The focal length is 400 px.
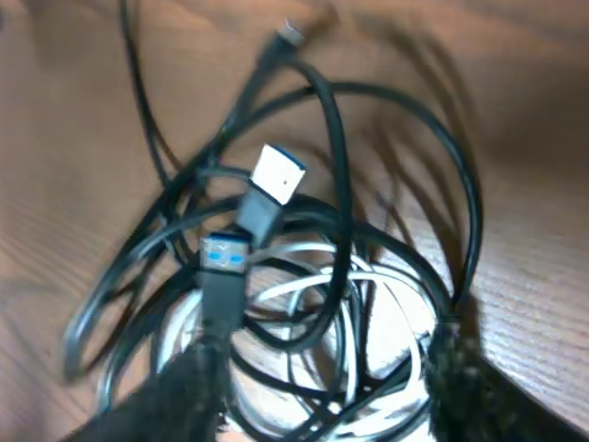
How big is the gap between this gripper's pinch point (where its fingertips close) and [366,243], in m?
0.08

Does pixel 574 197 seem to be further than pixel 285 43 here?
No

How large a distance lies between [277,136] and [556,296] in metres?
0.14

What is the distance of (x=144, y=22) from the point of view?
0.744 feet

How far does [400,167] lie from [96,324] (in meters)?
0.22

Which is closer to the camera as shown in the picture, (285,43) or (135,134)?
(285,43)

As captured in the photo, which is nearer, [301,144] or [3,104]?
[301,144]

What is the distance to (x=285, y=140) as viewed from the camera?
0.19 m

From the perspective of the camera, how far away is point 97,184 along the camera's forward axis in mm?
258

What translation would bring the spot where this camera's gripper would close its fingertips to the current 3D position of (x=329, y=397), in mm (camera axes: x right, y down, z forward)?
(11, 48, 91)

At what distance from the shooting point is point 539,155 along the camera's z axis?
140 mm

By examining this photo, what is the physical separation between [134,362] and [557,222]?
0.805ft

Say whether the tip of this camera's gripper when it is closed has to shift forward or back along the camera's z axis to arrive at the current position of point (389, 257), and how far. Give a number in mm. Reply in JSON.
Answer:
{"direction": "forward", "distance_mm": 74}

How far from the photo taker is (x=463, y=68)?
15.0 cm

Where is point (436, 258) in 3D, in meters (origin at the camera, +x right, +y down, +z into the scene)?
(0.059, 0.015, 0.161)

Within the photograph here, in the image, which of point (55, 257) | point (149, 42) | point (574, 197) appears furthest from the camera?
point (55, 257)

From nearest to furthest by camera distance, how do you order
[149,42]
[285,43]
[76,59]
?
[285,43] < [149,42] < [76,59]

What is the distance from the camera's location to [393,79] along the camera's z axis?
6.42 inches

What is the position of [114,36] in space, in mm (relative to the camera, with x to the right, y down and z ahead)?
(-105, -109, 239)

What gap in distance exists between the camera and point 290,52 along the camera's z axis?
185 millimetres

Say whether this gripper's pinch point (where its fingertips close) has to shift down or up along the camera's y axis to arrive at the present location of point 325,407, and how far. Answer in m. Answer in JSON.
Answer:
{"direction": "down", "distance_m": 0.053}

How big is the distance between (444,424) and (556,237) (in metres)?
0.10

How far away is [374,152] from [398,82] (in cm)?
3.0

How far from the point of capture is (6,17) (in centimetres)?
28.8

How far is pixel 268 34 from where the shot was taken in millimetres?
190

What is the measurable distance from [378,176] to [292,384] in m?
0.11

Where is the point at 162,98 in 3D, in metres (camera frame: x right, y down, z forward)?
(-0.073, -0.068, 0.225)
